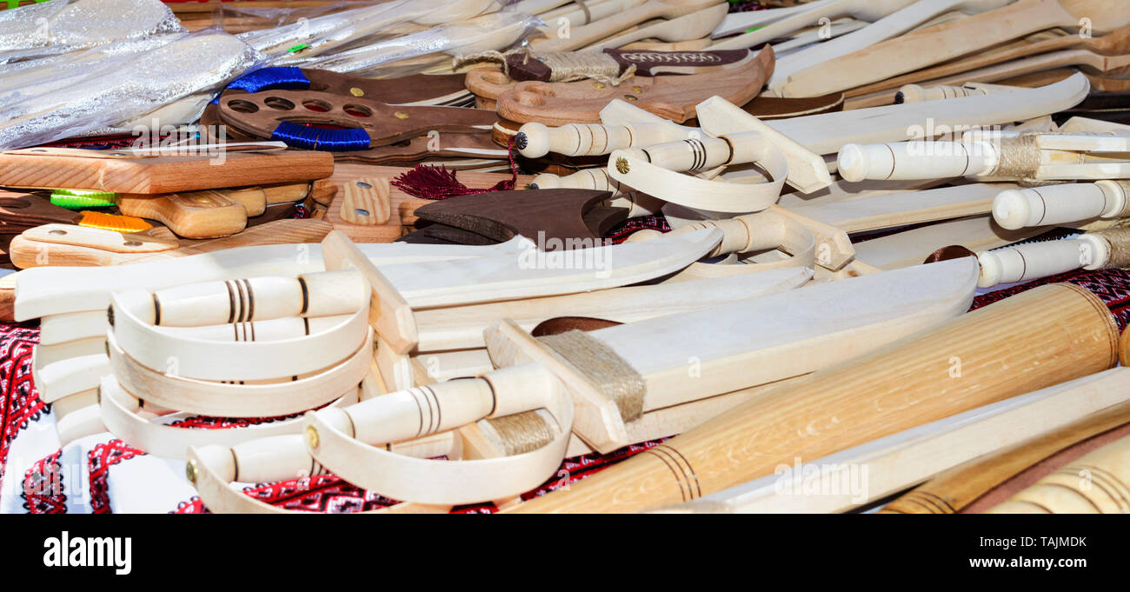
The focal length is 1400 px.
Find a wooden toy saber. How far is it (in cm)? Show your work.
Location: (395, 260)
Endpoints: (22, 282), (716, 243)
Size in pixels = √((716 − 22)² + (282 − 243)²) = 695 px
Physical size ≈ 48.7 cm
Distance from the camera = focal length × physical size / size in pixels = 1400 × 48.7 / 695 = 98.1 cm
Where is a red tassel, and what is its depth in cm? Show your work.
Location: (448, 181)
Endpoints: (392, 185), (516, 176)
Size in pixels = √((516 − 392)² + (185 − 176)²) = 124 px
Physical size ≈ 11.3 cm
Distance from the camera = focal length × physical size / size in pixels = 1400 × 11.3 / 124 = 127.6 cm
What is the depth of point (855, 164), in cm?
107.9
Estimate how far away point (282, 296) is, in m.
0.890
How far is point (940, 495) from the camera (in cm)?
84.4
